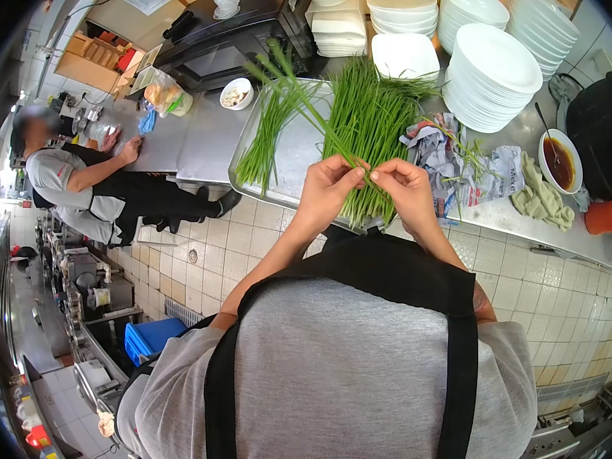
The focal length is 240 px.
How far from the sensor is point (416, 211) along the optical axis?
0.920 feet

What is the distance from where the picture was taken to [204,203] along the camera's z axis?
5.584ft

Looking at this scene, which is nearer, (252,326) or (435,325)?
(435,325)

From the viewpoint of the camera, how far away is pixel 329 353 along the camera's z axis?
0.584 feet

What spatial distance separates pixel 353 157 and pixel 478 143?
0.386 meters

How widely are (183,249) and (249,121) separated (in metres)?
1.624

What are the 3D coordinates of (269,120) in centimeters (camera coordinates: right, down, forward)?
(-10.1, -29.7, 58.7)

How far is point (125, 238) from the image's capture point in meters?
1.367

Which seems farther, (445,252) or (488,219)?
(488,219)

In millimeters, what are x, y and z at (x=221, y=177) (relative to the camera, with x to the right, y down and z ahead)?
(-252, -155, 656)

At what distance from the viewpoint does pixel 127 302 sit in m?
2.076

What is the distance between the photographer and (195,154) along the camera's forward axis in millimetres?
698

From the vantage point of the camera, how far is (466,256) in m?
1.157

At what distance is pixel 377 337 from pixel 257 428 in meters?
0.127

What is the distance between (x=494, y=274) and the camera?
1072mm

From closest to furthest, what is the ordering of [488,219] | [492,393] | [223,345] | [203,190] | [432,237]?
[492,393], [223,345], [432,237], [488,219], [203,190]

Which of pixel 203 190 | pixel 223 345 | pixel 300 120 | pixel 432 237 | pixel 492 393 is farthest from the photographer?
pixel 203 190

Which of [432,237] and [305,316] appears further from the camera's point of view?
[432,237]

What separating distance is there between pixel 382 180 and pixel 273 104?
453mm

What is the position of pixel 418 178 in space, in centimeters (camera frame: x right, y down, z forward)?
(15.0, -7.0, 28.6)

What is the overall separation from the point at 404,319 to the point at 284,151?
0.503m

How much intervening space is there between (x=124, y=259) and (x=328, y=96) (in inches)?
120.50

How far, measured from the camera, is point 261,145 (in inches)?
23.11
